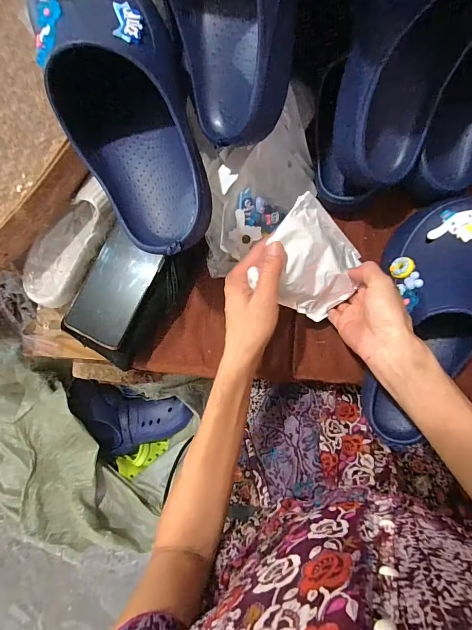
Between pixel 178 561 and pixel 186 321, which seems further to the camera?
pixel 186 321

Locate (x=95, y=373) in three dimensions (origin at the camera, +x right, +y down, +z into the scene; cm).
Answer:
(-21.7, 9.1, 55.1)

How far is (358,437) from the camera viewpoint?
0.480 metres

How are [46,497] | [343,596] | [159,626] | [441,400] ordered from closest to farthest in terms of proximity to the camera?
[343,596]
[159,626]
[441,400]
[46,497]

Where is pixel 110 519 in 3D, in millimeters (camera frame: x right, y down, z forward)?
(-357, 583, 1005)

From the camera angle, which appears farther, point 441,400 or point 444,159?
point 444,159

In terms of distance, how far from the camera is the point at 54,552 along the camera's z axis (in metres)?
1.286

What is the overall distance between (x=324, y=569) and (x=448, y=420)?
0.564ft

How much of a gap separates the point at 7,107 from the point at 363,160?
52.3cm

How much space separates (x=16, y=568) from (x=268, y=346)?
1513 millimetres

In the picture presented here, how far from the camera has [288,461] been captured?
456mm

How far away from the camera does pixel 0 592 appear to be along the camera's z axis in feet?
4.504

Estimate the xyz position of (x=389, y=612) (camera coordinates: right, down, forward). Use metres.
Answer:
(0.095, 0.185, 0.214)

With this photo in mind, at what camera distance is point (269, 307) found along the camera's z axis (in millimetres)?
328

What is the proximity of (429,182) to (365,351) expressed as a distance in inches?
8.09

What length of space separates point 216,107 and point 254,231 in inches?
5.11

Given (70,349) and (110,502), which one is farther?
(110,502)

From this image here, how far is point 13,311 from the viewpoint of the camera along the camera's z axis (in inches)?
22.27

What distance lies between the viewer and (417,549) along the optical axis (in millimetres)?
268

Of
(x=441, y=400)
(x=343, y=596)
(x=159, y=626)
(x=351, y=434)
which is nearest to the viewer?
(x=343, y=596)

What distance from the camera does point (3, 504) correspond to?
37.15 inches

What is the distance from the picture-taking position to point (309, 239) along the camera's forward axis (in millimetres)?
349

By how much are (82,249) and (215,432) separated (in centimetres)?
29.3
